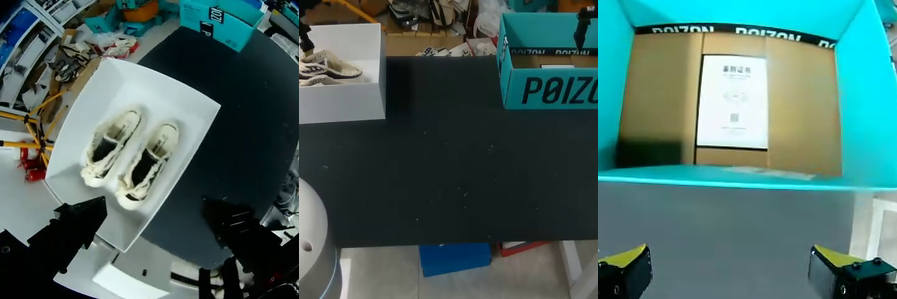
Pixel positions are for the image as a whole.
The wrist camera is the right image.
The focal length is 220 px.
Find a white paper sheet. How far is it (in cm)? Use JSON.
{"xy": [733, 100], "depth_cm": 35.0}
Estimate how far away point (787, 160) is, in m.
0.35
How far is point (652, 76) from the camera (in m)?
0.34
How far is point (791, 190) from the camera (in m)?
0.35
